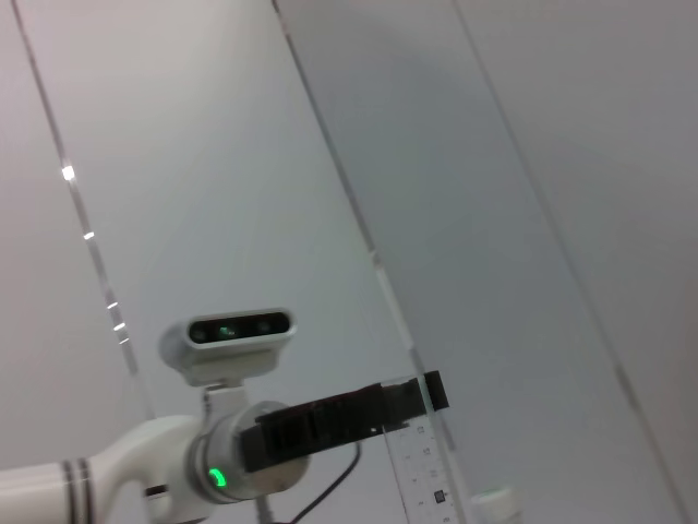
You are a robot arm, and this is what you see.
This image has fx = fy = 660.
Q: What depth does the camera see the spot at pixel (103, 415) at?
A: 87.2 centimeters
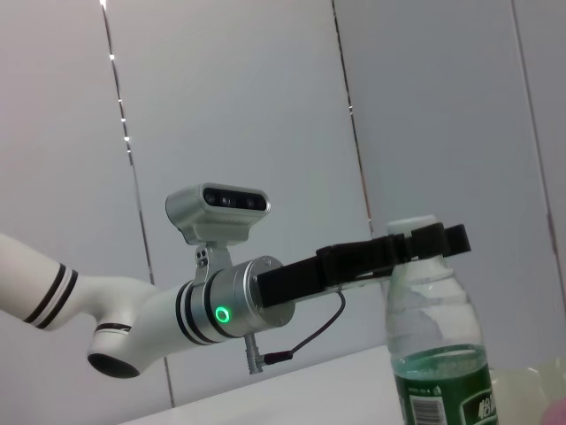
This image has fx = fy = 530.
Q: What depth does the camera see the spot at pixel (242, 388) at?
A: 87.9 centimeters
